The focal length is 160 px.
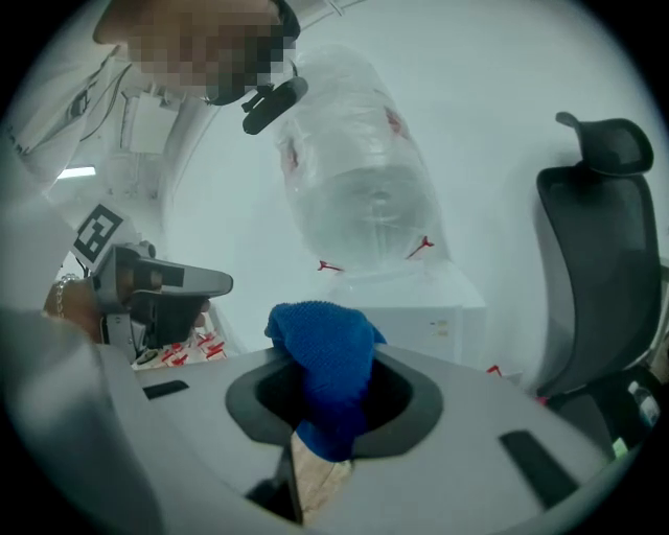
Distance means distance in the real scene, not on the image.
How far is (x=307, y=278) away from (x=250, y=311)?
55.1 cm

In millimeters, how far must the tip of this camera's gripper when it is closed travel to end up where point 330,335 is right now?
37

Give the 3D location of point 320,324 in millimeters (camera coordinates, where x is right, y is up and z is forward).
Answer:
(-8, -31, 77)

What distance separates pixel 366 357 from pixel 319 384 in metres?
0.027

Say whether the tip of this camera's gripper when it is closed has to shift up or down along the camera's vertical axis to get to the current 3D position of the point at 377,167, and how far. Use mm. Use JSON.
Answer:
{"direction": "up", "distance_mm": 178}

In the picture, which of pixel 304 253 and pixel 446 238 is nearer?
pixel 446 238

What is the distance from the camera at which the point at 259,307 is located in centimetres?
78.6

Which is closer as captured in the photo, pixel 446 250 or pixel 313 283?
pixel 446 250

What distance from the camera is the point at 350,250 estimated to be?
0.248 metres

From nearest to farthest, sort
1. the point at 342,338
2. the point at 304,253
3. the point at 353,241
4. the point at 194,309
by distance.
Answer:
1. the point at 342,338
2. the point at 194,309
3. the point at 353,241
4. the point at 304,253

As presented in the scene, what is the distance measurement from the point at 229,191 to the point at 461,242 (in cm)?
104.3

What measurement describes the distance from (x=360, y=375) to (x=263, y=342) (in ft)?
3.315

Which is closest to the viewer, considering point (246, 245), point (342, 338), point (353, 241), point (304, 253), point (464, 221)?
point (342, 338)

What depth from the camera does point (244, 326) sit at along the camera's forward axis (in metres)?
0.961

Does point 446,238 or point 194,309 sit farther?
point 446,238

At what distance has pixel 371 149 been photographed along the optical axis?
18.0cm

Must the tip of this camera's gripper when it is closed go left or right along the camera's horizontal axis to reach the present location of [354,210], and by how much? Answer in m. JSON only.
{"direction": "right", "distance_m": 0.034}

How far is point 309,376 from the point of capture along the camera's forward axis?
0.069 m

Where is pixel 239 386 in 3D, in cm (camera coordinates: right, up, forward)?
(-3.9, -5.0, 4.9)

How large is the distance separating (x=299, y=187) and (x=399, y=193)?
153 mm

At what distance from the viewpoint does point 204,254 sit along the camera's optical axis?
3.549ft

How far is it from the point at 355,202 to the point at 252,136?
2.528 ft

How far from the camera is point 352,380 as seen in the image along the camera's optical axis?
0.219 ft

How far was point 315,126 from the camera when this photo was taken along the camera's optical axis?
18.9 centimetres

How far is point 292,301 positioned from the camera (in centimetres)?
63.8

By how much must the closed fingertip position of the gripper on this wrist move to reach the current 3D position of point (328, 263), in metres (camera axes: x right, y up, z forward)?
(-0.005, 0.054, 0.187)

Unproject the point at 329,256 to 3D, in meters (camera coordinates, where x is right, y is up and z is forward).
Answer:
(-0.010, 0.013, 0.273)
